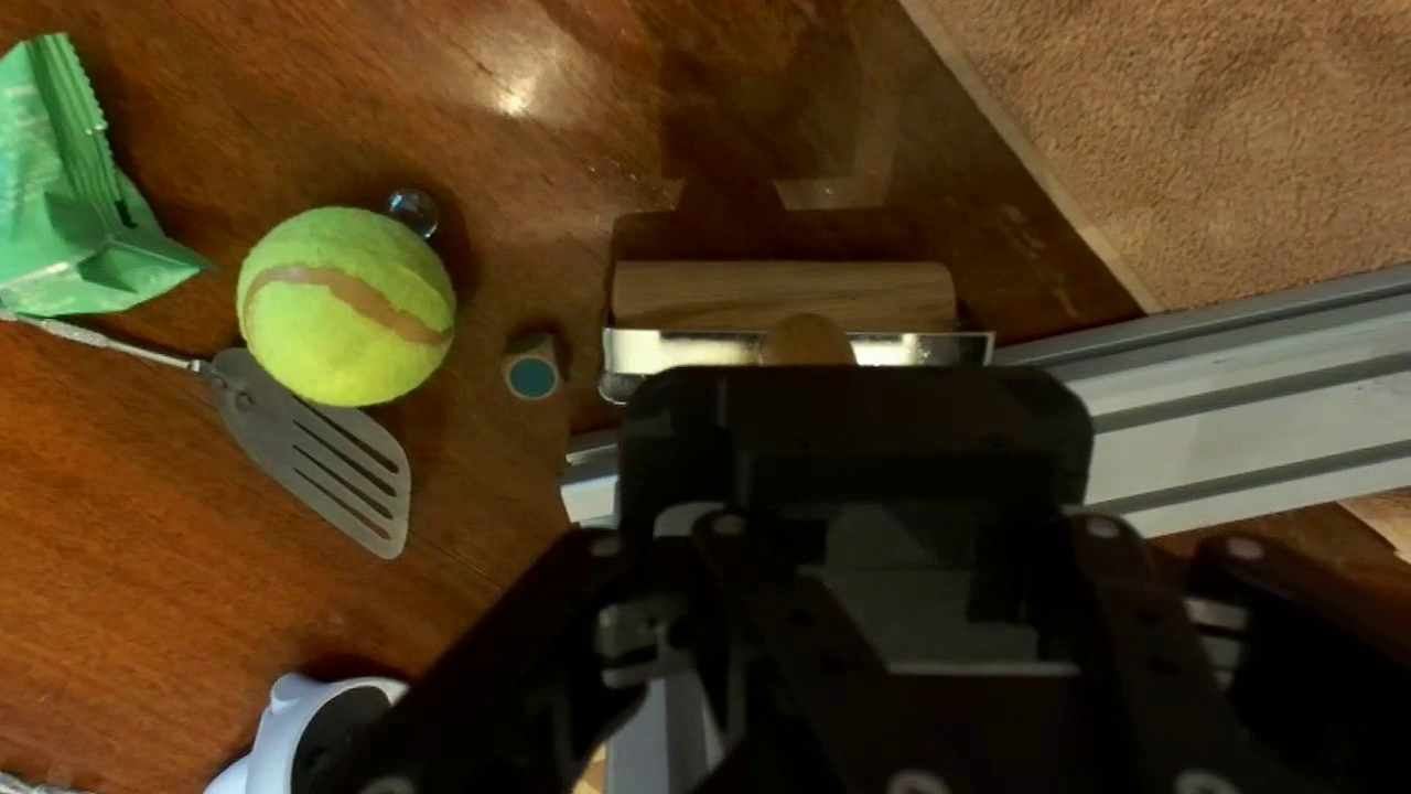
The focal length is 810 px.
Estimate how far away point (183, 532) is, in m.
0.330
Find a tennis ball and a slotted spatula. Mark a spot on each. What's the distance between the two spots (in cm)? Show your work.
Tennis ball: pixel (345, 309), depth ≈ 23.4 cm
Slotted spatula: pixel (343, 473), depth ≈ 29.9 cm
Difference in the image plane ≈ 6.1 cm
Depth difference = 29.9 − 23.4 = 6.5 cm
Straight-line distance = √(difference in the image plane² + depth difference²) = √(6.1² + 6.5²) = 8.9 cm
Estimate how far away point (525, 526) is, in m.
0.345
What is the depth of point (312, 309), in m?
0.233
